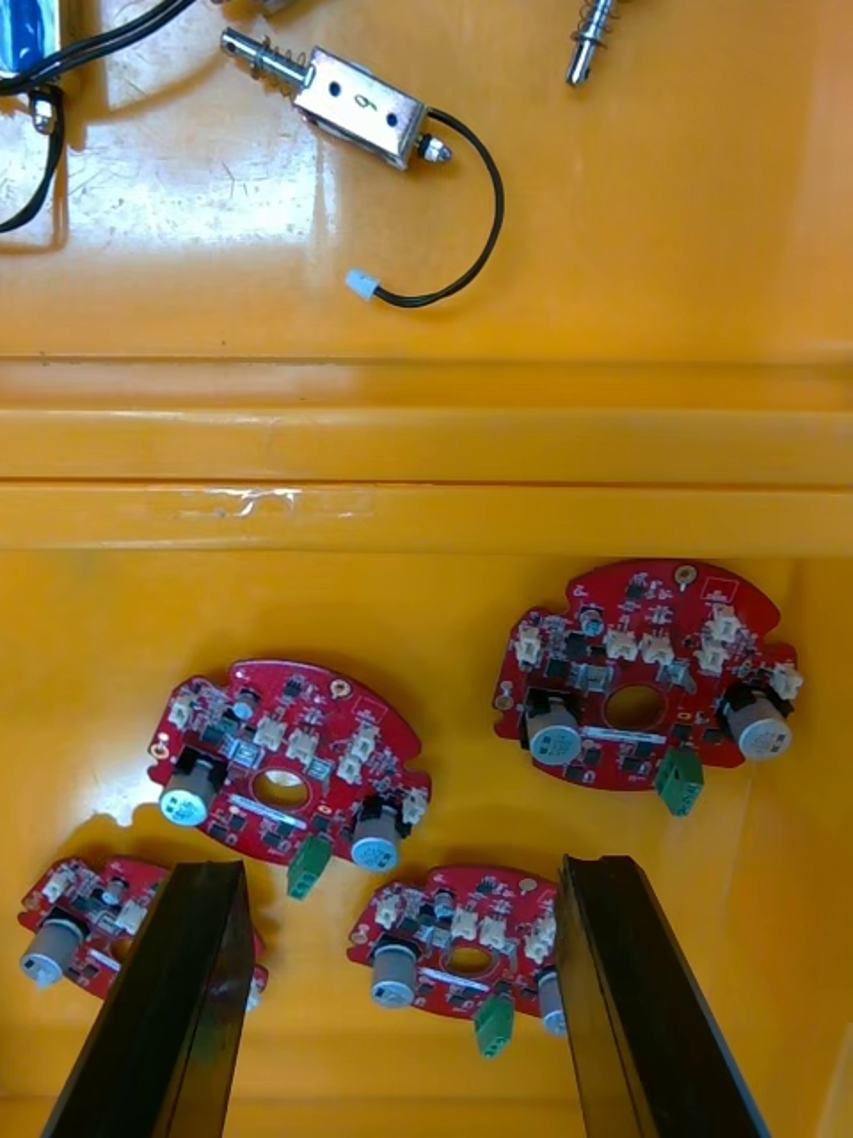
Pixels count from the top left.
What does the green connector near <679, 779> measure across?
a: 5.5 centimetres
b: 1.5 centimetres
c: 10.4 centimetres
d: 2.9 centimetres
b
